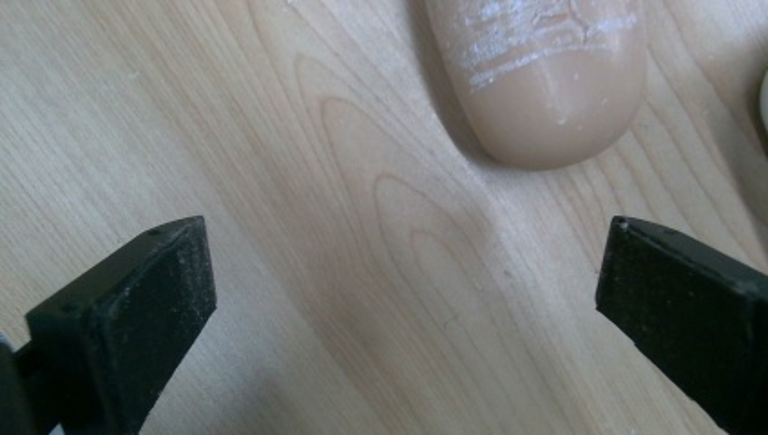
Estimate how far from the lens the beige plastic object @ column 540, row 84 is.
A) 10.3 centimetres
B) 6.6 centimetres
A)

